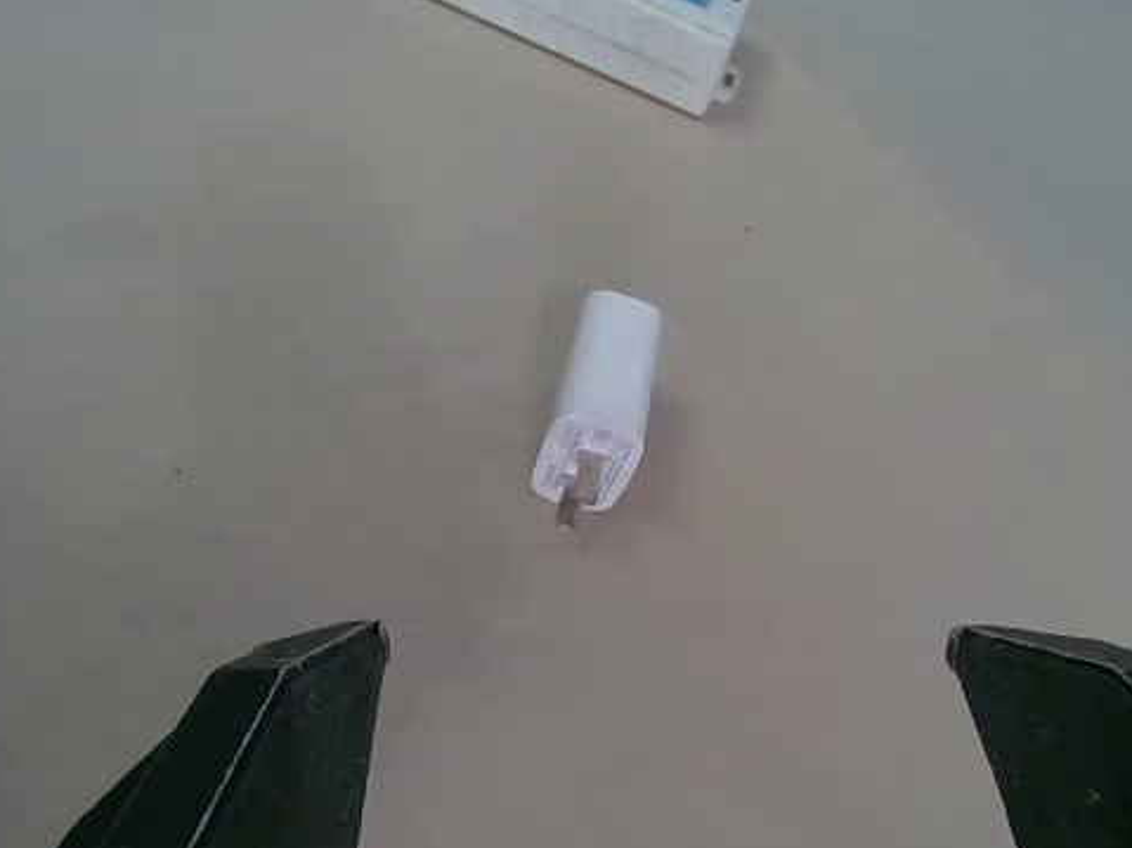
### In standard image coordinates, where y grows downward, which of the power strip or the white charger has the smaller y value?
A: the white charger B: the power strip
B: the power strip

### Scanning the photo from top to bottom, do you reach the power strip before the white charger?
A: yes B: no
A: yes

